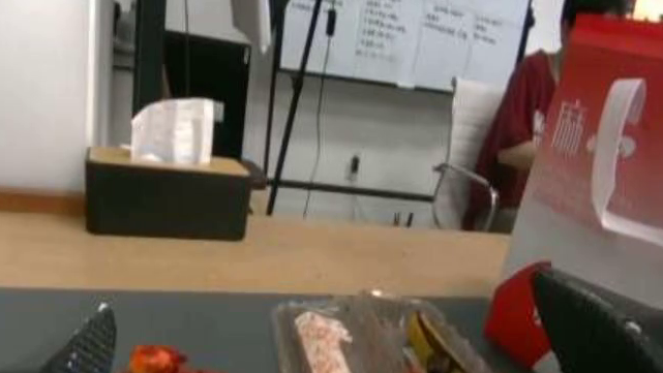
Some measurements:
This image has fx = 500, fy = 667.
[INFO] the box at pixel [134, 198] len: 0.225 m.
